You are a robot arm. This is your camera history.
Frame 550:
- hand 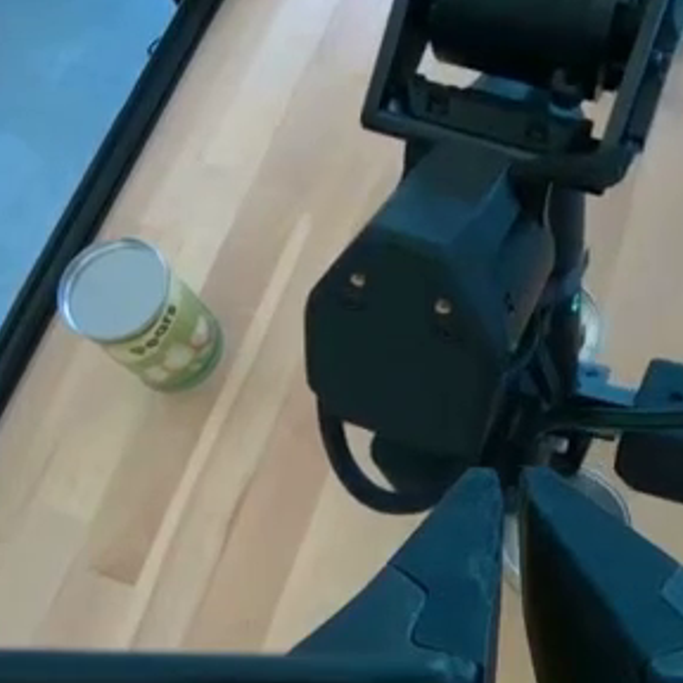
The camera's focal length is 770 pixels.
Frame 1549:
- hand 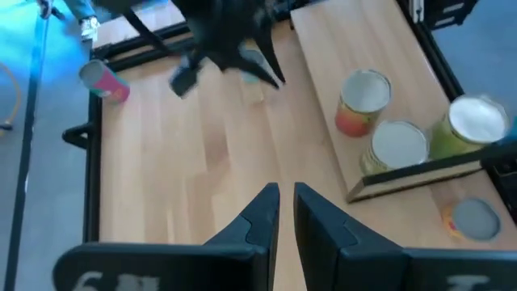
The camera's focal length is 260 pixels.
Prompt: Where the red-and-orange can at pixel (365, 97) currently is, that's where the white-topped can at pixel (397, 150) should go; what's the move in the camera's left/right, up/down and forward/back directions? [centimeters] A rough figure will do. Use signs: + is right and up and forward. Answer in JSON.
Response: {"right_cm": -3, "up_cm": 7, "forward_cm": 3}

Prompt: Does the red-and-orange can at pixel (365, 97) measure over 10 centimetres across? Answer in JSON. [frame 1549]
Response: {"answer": false}

